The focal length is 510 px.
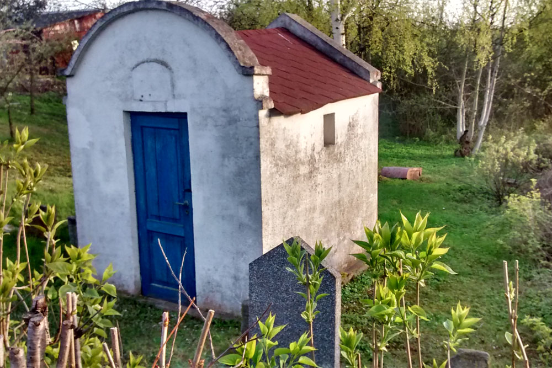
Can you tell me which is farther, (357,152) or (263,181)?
(357,152)

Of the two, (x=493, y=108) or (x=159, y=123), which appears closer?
(x=159, y=123)

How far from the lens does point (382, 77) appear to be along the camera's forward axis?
22156mm

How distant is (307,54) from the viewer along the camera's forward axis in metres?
8.51

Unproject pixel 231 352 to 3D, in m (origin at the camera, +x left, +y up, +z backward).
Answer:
(0.44, -1.66, -5.02)

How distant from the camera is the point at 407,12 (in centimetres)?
1598

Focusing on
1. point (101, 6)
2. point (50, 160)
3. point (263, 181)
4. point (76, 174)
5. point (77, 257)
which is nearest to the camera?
point (77, 257)

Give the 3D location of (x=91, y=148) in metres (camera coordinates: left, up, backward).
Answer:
(2.53, 0.49, -7.03)

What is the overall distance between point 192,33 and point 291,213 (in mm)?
2478

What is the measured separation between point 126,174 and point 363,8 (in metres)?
10.4

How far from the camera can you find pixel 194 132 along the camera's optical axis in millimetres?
6184

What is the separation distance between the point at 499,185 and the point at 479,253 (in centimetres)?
363

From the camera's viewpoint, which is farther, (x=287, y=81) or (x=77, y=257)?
(x=287, y=81)

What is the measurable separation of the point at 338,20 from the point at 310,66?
17.9 feet

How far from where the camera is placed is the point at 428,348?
19.2ft

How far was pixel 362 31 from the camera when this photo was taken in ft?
53.8

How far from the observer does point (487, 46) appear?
55.8 ft

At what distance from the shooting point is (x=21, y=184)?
2.46m

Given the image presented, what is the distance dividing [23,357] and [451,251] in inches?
323

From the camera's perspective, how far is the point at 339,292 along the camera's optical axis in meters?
3.69

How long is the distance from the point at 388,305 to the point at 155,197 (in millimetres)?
4884

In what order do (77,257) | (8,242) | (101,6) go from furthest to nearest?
(101,6)
(8,242)
(77,257)

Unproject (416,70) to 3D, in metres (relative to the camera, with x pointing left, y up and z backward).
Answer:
(-6.23, 5.02, -22.66)
